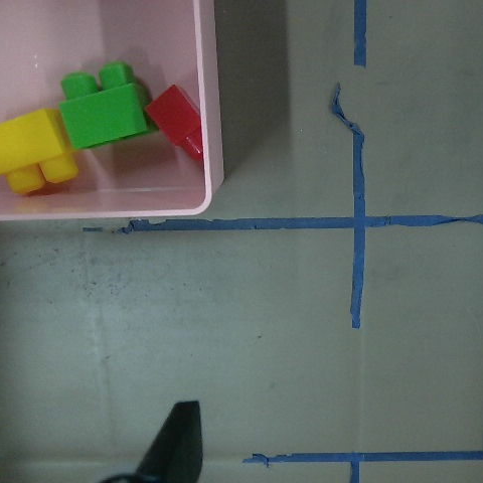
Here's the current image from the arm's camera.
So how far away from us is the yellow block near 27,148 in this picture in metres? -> 0.379 m
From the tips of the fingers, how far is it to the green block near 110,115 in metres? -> 0.314 m
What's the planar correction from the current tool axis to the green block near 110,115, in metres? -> 0.169 m to the left, 0.134 m up
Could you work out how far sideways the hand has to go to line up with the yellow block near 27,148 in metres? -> 0.239 m to the left
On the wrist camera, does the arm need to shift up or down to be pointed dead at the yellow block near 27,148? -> up
